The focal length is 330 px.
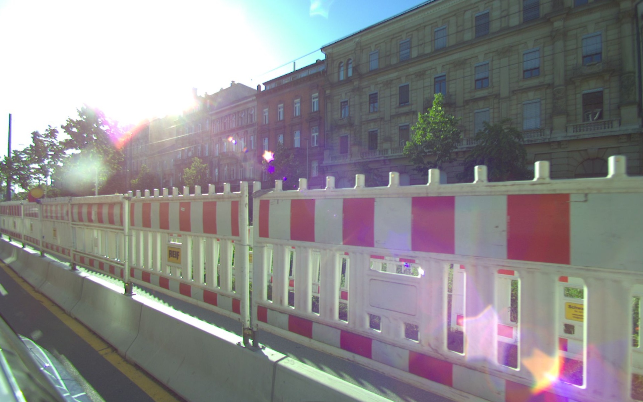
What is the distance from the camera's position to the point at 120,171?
13.9 meters

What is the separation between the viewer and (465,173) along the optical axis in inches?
867

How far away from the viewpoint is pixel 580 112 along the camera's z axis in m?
22.3

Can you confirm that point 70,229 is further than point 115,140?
No

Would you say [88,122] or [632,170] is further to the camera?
[632,170]

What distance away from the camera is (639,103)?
2000 cm

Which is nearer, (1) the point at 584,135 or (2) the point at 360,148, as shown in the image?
(1) the point at 584,135

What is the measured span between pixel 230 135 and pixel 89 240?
47.0 metres

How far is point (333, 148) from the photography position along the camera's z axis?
3641 centimetres

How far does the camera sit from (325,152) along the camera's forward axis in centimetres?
3631

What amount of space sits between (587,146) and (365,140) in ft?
57.8

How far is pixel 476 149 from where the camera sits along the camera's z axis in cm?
2209

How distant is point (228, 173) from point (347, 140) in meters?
20.4

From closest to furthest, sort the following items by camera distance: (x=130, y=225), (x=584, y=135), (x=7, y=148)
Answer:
(x=130, y=225), (x=584, y=135), (x=7, y=148)

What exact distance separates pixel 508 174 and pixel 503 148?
1606 mm

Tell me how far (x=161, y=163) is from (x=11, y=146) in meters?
34.7

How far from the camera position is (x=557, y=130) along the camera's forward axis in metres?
22.6

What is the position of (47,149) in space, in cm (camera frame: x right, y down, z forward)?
(-1567, -284, 1946)

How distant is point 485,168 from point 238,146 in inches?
1385

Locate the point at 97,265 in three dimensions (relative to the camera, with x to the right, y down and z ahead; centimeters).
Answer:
(-556, 162, 848)

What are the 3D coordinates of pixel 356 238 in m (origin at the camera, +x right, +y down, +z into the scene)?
(0.52, 0.47, 4.27)

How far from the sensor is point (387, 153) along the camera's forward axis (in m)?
31.2

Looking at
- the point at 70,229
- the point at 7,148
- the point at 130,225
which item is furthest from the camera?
the point at 7,148
